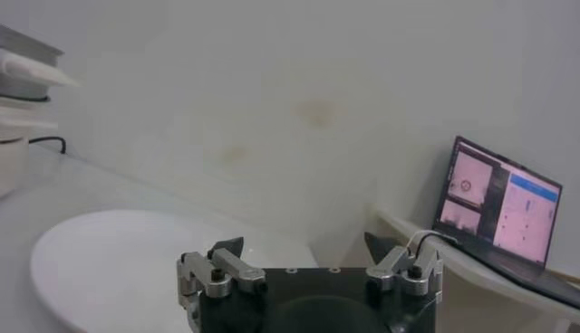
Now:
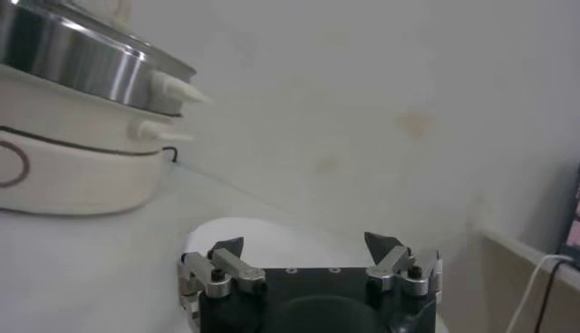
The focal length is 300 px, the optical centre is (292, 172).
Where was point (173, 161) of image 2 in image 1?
[62, 152]
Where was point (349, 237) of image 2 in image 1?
[256, 225]
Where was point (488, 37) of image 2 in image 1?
[378, 36]
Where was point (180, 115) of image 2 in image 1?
[44, 100]
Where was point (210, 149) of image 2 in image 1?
[106, 139]
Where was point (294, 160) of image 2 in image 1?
[199, 150]
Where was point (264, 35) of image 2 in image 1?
[162, 19]
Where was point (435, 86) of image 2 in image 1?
[333, 79]
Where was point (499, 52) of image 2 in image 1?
[388, 50]
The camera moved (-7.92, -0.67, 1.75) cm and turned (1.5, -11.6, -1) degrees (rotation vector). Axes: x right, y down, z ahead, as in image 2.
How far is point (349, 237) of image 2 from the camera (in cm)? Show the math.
In image 1: (256, 225)
Lens distortion: small
With the camera's turn undone = (256, 225) rotated by (-1.5, 11.6, 1) degrees = (316, 233)
Disparity in x = 316 - 349 = -33 px
Pixels from centre = 316 - 292 = 24 px
Depth = (focal length * move right - pixels from centre * move ahead) / disparity = (300 * (-7.92) - 24 * 1.75) / (-33) = (-2376 - 42) / (-33) = -2418 / (-33) = 73.3 cm
